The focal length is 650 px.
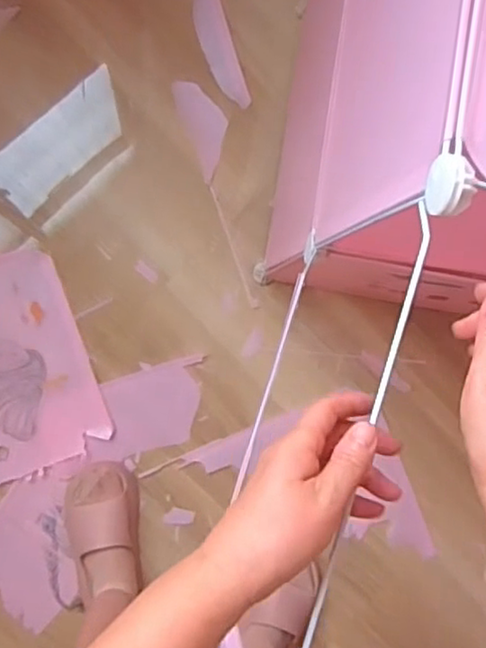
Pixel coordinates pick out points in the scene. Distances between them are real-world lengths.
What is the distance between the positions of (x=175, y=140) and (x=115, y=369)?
0.392 metres

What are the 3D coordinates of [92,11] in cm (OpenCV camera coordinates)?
(-25.4, -52.8, 107.9)

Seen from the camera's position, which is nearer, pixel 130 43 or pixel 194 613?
pixel 194 613

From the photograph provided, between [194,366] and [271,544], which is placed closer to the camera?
[271,544]

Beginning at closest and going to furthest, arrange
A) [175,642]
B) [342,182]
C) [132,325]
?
[175,642] → [342,182] → [132,325]

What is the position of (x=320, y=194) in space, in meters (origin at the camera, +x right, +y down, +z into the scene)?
(0.087, -0.144, 0.712)

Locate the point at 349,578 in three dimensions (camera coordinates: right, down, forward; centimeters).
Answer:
(18.6, 44.2, 113.3)

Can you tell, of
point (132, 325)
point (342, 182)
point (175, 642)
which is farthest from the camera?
point (132, 325)

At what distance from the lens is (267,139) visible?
112.3 centimetres

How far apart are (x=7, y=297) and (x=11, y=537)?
0.385m

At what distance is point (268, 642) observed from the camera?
100.5 centimetres

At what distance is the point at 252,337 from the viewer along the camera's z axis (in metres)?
1.095

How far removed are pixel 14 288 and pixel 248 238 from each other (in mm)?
398

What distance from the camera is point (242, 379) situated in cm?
109.2

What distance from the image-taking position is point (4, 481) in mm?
1039

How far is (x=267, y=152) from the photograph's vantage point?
1128mm

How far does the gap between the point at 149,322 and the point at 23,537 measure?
398mm

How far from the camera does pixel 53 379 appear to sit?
104.3 centimetres

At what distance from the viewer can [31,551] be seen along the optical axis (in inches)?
41.09

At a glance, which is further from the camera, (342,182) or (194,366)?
(194,366)

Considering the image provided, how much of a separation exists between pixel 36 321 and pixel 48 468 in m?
0.237

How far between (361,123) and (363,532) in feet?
2.368

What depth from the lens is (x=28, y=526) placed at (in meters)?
1.043
